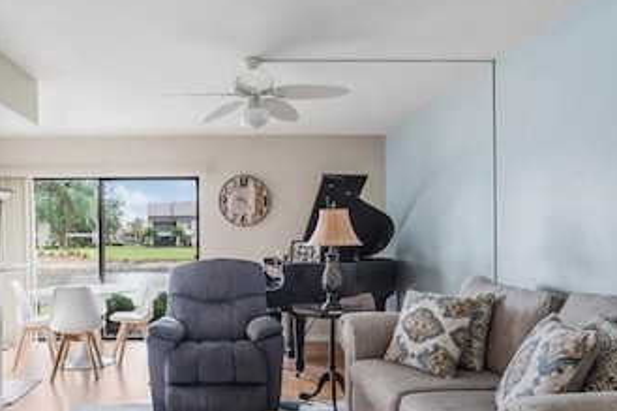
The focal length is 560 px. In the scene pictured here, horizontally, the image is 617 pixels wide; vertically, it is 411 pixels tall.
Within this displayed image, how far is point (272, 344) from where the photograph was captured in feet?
11.9

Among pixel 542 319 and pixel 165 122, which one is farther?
pixel 165 122

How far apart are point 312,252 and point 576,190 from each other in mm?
2649

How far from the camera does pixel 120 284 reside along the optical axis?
240 inches

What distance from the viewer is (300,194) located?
6.49 metres

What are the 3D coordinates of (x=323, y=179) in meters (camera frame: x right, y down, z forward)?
(0.12, -0.26, 5.89)

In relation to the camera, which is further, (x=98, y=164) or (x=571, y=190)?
(x=98, y=164)

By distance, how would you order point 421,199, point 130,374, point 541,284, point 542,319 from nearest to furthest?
point 542,319, point 541,284, point 130,374, point 421,199

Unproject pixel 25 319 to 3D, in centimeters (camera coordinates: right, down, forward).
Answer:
(-262, 106, 483)

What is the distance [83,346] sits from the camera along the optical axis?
539 centimetres

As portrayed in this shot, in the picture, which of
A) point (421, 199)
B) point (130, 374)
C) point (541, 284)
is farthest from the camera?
point (421, 199)

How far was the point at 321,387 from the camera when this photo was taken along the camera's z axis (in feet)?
13.7

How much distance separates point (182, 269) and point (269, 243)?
7.73ft

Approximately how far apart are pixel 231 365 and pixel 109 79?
227 centimetres

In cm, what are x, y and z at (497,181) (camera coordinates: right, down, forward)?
(127, -15, 408)

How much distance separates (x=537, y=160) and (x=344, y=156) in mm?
3194

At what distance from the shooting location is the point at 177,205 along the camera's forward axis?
6.44 metres

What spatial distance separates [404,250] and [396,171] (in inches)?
35.2

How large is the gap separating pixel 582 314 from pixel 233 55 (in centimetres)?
251

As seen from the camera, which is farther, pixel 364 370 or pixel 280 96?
pixel 280 96

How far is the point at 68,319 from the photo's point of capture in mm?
4526

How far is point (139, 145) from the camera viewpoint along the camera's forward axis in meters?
6.25

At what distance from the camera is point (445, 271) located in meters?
5.01
